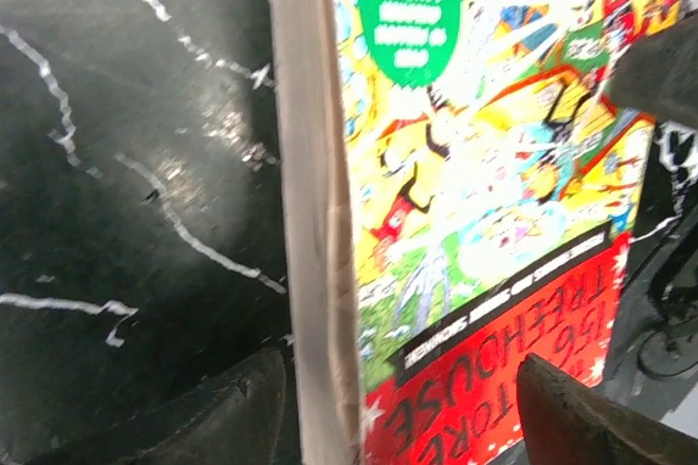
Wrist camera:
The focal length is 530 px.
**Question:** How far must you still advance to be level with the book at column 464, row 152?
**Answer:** That'd be 3.2 cm.

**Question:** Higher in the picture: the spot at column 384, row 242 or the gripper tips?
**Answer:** In the picture, the spot at column 384, row 242 appears higher than the gripper tips.

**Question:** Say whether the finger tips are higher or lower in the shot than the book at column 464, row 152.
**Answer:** The finger tips are lower in the shot.

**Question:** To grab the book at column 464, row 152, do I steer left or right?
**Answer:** Looks like right.

